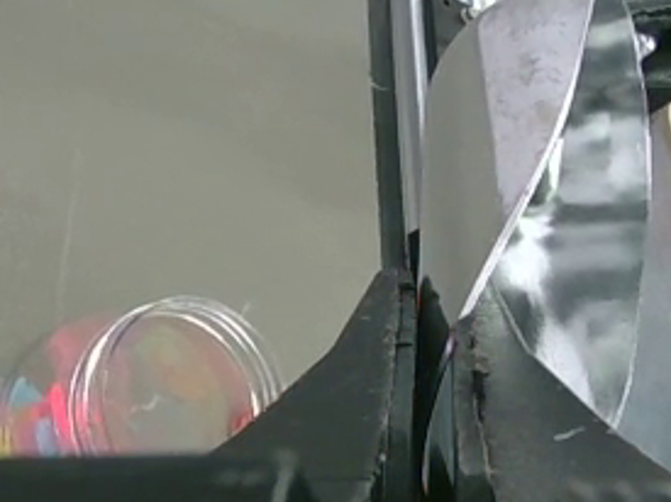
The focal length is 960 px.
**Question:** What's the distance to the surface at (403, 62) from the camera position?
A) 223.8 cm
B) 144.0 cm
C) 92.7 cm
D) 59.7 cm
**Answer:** D)

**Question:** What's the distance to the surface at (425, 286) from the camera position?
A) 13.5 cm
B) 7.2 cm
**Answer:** A)

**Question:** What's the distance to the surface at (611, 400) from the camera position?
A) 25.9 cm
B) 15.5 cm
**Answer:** B)

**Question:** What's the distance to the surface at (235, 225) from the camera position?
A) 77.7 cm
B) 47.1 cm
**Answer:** B)

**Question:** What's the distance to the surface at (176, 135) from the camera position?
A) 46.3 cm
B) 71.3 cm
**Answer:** A)

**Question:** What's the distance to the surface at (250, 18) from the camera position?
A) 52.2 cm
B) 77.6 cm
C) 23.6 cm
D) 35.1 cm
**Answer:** A)

